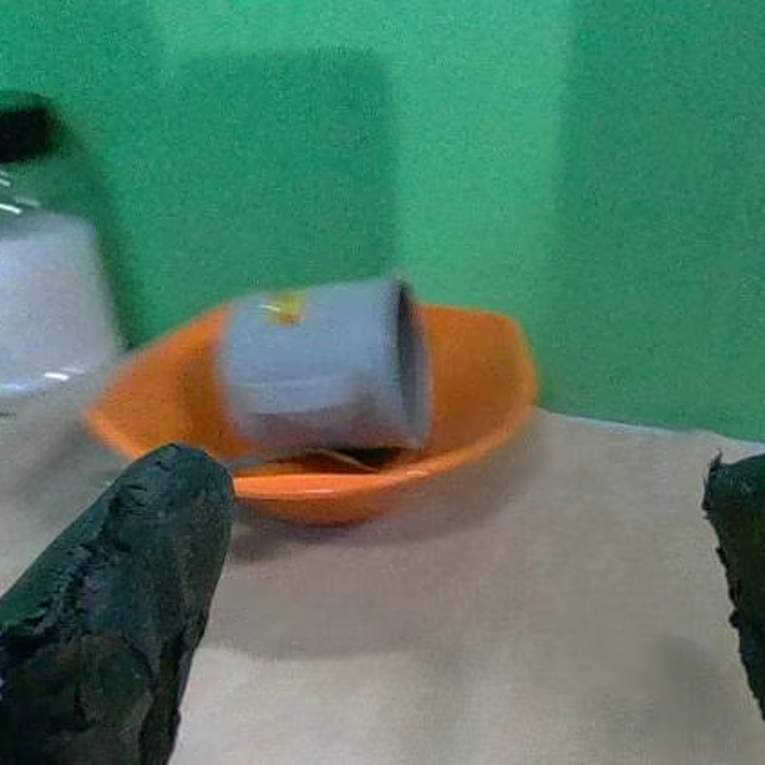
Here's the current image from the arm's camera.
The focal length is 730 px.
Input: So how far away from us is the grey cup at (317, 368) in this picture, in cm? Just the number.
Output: 30.1
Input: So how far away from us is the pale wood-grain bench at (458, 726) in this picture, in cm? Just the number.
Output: 23.0
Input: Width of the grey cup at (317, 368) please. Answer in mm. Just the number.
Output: 95
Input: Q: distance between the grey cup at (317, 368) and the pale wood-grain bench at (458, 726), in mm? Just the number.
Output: 148
